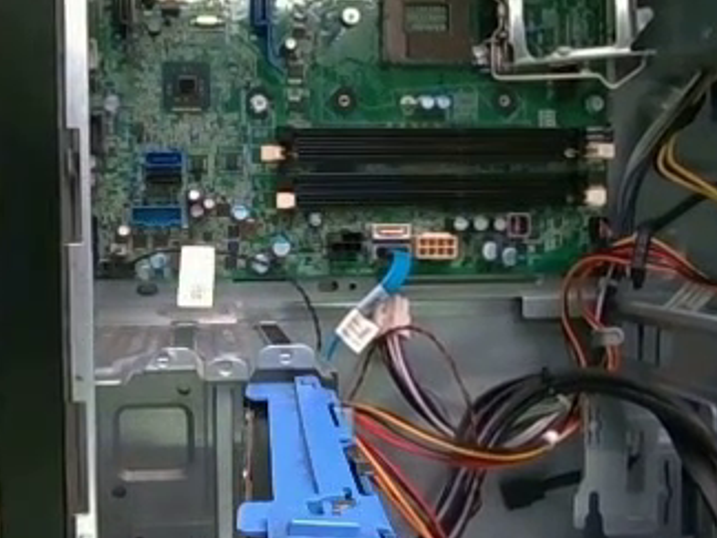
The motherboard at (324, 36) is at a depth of 397 millimeters.
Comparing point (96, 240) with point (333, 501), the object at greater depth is point (96, 240).
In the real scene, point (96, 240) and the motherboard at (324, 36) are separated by 138 millimeters, point to point.
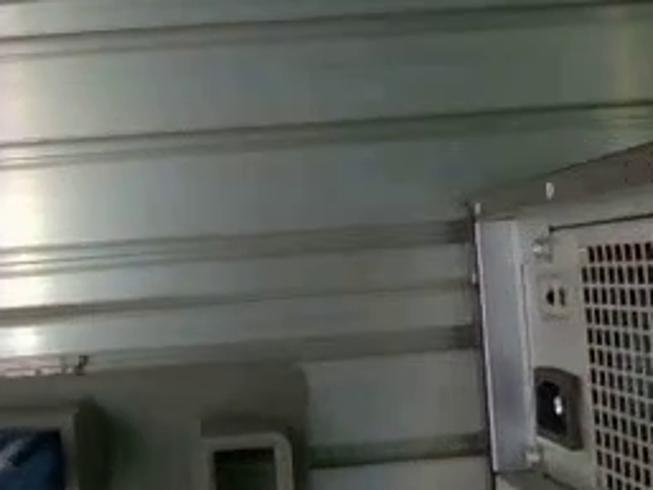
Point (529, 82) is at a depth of 388 millimeters.
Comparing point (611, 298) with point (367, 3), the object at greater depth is point (367, 3).
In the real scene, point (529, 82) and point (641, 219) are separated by 126 millimeters, point to point.
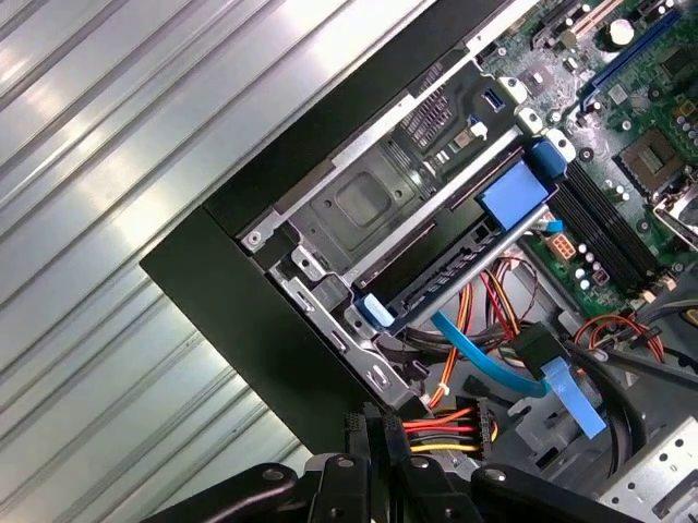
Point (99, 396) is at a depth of 347 millimeters.
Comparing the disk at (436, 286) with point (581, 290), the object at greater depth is point (581, 290).
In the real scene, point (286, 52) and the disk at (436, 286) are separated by 247 millimeters, point to point.
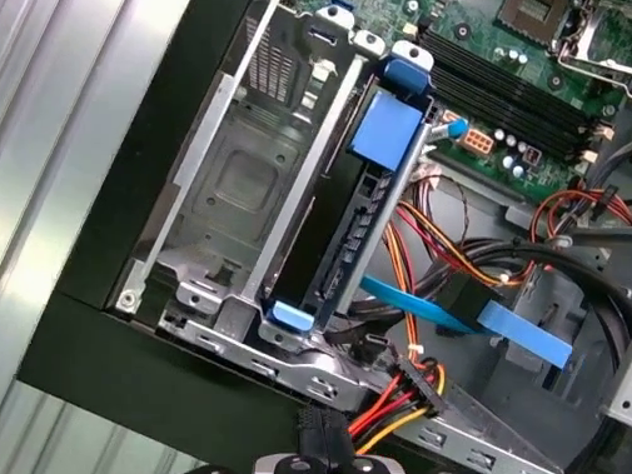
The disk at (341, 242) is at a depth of 202 millimeters.
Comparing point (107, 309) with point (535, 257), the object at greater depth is point (535, 257).
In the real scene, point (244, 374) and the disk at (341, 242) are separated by 64 millimeters, point to point.
